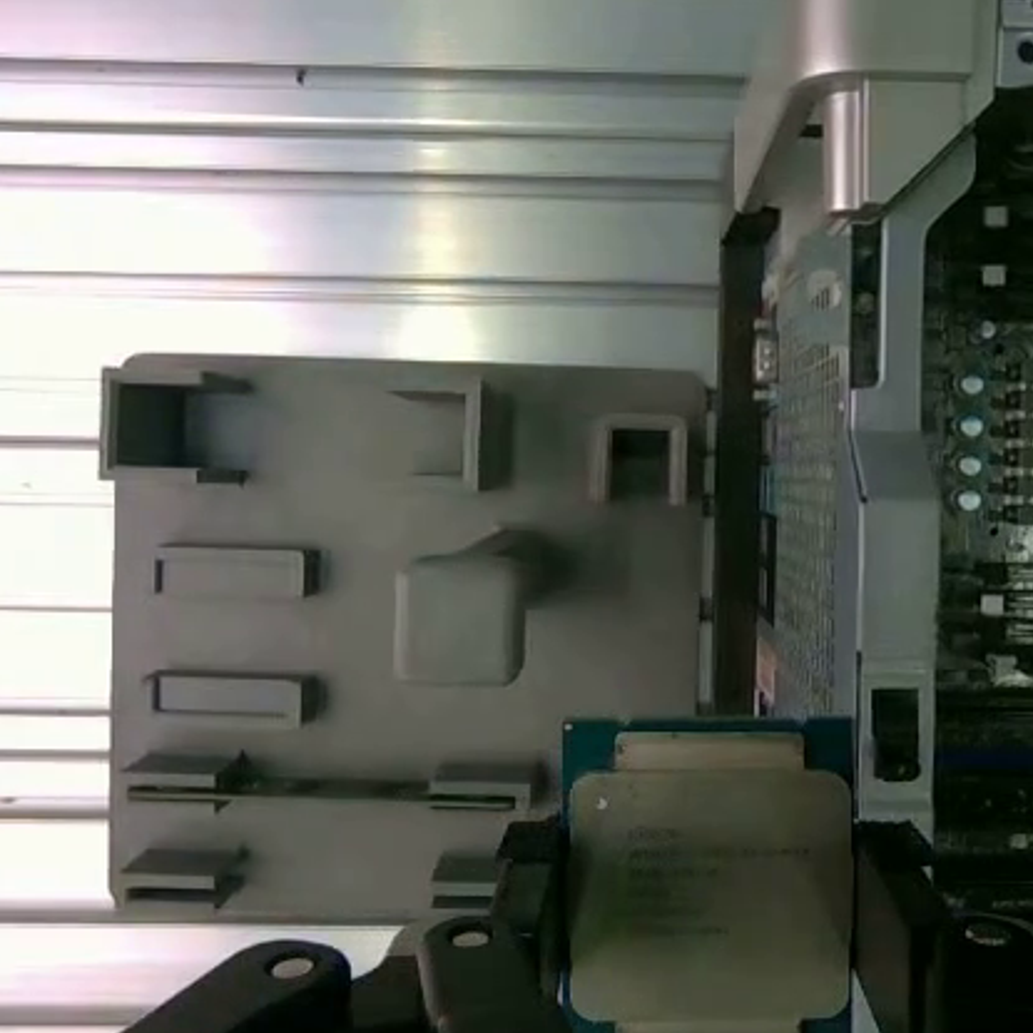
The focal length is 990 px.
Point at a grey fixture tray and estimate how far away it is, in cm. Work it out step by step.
Location: (329, 486)
Opposite edges: (112, 635), (699, 645)
Apparent size = sqrt((699 - 112)**2 + (645 - 635)**2) = 587 px
True size ~ 21.5 cm
Distance = focal length * true size / apparent size = 990 * 21.5 / 587 = 36.3 cm
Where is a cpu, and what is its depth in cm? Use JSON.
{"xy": [708, 907], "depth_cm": 14.3}
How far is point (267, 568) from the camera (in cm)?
35.2
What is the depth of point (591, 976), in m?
0.14
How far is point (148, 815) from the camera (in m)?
0.36
